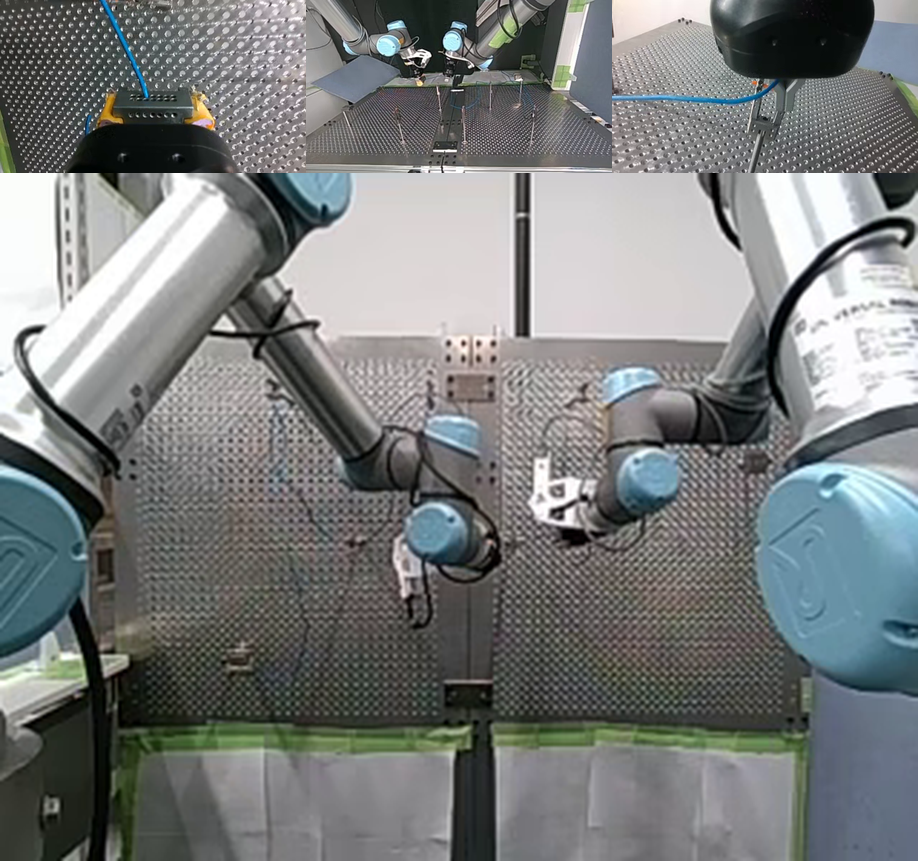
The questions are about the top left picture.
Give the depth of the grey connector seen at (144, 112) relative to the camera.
4.6 inches.
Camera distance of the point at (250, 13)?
11.3 inches.
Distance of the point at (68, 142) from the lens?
17.2 inches.
